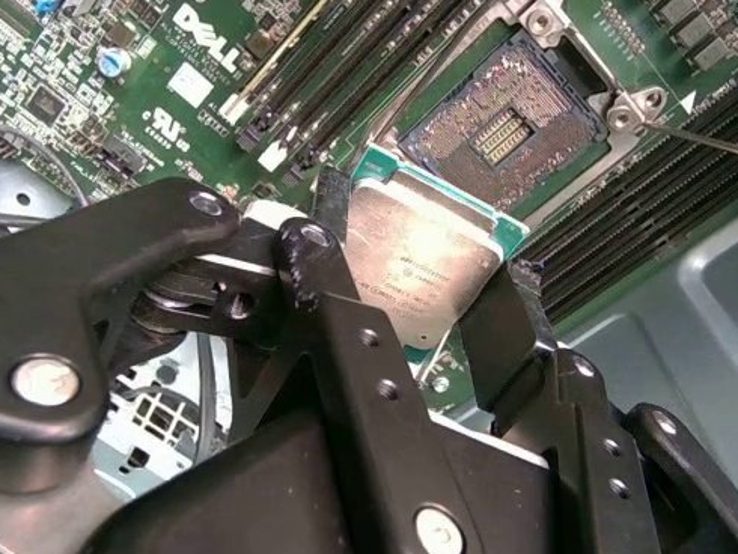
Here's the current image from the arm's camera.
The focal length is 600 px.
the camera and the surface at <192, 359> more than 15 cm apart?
yes
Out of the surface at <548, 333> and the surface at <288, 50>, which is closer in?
The surface at <548, 333> is nearer.
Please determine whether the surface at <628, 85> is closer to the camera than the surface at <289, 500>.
no
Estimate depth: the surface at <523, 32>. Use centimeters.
Roughly 20.2 cm from the viewpoint.
